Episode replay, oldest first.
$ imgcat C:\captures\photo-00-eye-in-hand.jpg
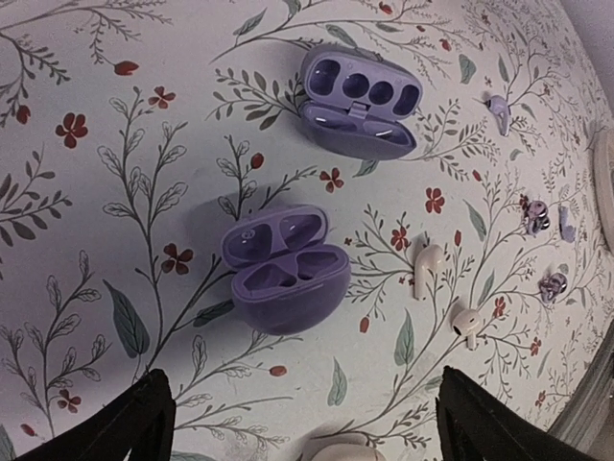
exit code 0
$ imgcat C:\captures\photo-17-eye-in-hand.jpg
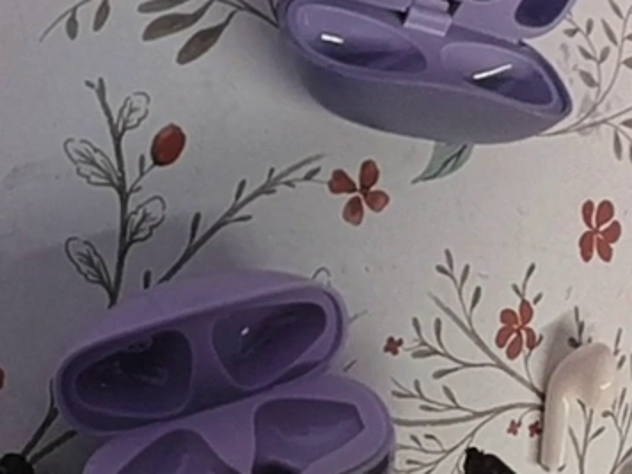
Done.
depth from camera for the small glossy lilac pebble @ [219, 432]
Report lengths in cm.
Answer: 8.8
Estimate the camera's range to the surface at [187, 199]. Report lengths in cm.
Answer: 10.8
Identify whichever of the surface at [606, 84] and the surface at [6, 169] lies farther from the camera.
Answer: surface at [606, 84]
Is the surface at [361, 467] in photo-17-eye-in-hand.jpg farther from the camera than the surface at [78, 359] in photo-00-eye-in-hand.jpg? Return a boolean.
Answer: false
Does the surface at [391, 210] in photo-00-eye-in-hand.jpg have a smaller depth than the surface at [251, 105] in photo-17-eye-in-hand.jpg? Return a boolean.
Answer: false
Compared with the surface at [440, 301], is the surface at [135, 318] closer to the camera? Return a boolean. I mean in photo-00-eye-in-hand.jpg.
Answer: true
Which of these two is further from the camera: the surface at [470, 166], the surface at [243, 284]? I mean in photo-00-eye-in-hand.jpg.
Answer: surface at [470, 166]
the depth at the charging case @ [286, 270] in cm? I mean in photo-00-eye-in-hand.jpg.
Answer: 12.6
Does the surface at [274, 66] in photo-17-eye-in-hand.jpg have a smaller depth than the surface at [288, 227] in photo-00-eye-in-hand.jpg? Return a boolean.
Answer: true
